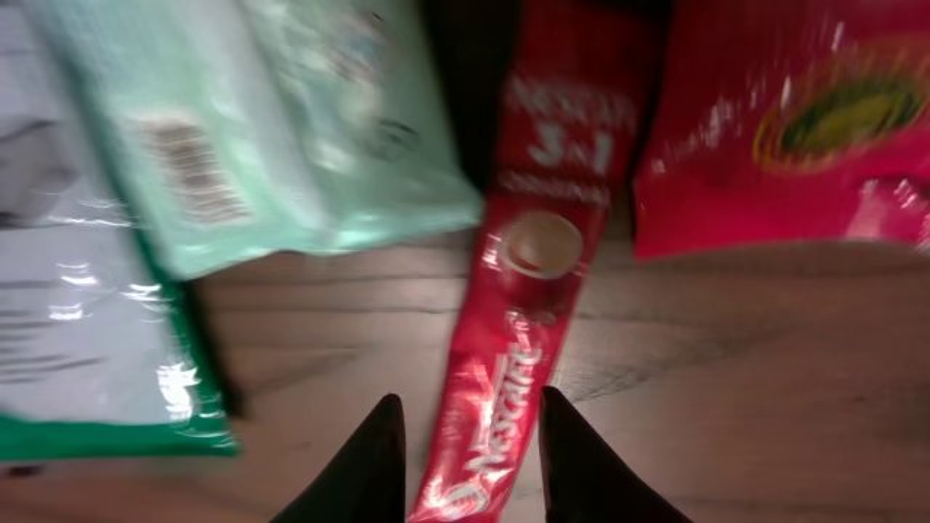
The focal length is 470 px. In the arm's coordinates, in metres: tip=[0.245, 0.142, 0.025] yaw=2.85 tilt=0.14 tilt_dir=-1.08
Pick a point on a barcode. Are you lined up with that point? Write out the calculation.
Barcode: pixel (176, 137)
Going straight down, the gripper lands at: (472, 353)
Error right in the picture: about -0.062 m
Error up in the picture: about 0.056 m
Picture right, in the arm's axes = (cos(yaw), sin(yaw)) = (cos(2.85), sin(2.85)) = (-0.958, 0.287)
Picture up, in the arm's axes = (-sin(yaw), cos(yaw)) = (-0.287, -0.958)
Move = error right * picture right + error up * picture up = -0.062 * (-0.958, 0.287) + 0.056 * (-0.287, -0.958) = (0.043, -0.071) m
New position = tip + move = (0.245, 0.142) + (0.043, -0.071) = (0.288, 0.071) m
Length of the move = sqrt(0.043^2 + (-0.071)^2) = 0.083 m
Lined up (within 0.02 m)? 0.083 >= 0.02, so no
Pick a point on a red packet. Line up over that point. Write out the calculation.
Red packet: pixel (589, 50)
Going straight down, the gripper lands at: (472, 353)
Error right in the picture: about 0.023 m
Error up in the picture: about 0.073 m
Picture right, in the arm's axes = (cos(yaw), sin(yaw)) = (cos(2.85), sin(2.85)) = (-0.958, 0.287)
Picture up, in the arm's axes = (-sin(yaw), cos(yaw)) = (-0.287, -0.958)
Move = error right * picture right + error up * picture up = 0.023 * (-0.958, 0.287) + 0.073 * (-0.287, -0.958) = (-0.043, -0.063) m
New position = tip + move = (0.245, 0.142) + (-0.043, -0.063) = (0.202, 0.079) m
Length of the move = sqrt((-0.043)^2 + (-0.063)^2) = 0.076 m
Already lined up (within 0.02 m)? 0.076 >= 0.02, so no
